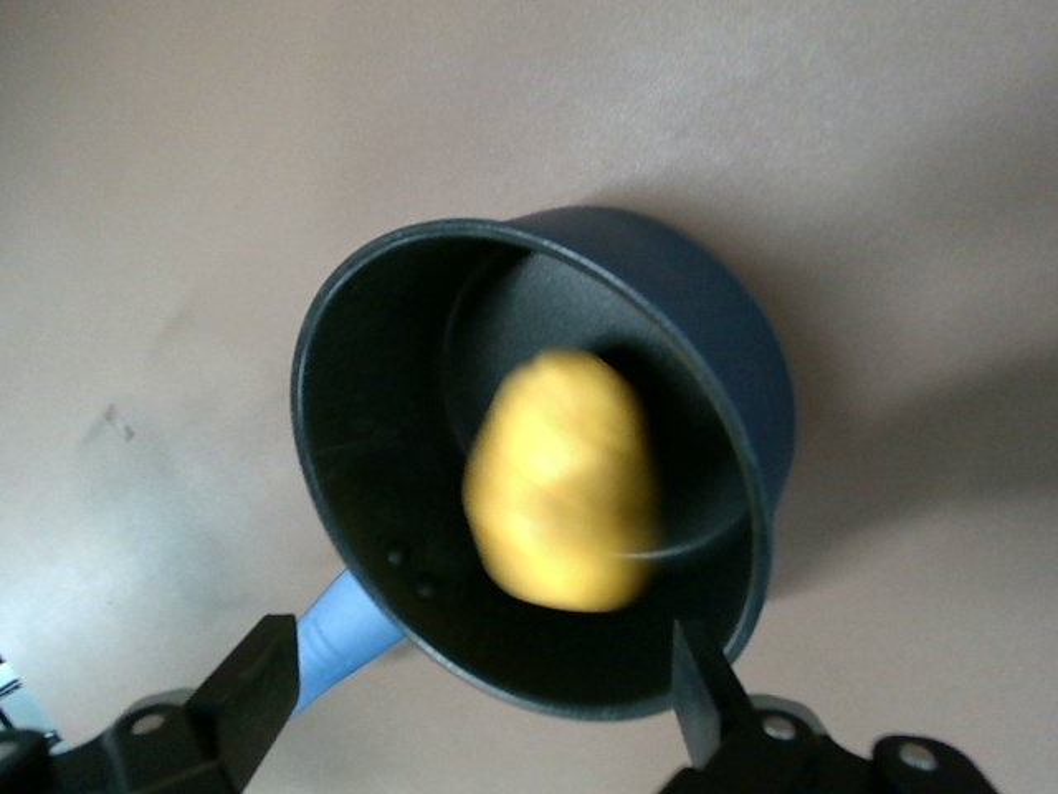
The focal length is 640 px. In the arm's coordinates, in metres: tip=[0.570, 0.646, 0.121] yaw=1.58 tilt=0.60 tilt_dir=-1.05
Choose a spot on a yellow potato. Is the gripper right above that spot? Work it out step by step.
Yellow potato: pixel (559, 495)
Spot straight below the gripper: (605, 503)
Error right in the picture ≈ -0.013 m
Error up in the picture ≈ 0.003 m
Picture right, in the arm's axes = (cos(yaw), sin(yaw)) = (cos(1.58), sin(1.58)) = (-0.009, 1.000)
Picture up, in the arm's axes = (-sin(yaw), cos(yaw)) = (-1.000, -0.009)
Move = error right × picture right + error up × picture up = -0.013 × (-0.009, 1.000) + 0.003 × (-1.000, -0.009) = (-0.003, -0.013) m
Goal = tip + move = (0.570, 0.646) + (-0.003, -0.013) = (0.567, 0.633) m
Length of the move = √((-0.003)² + (-0.013)²) = 0.013 m
Lined up (within 0.02 m)? 0.013 < 0.02, so yes
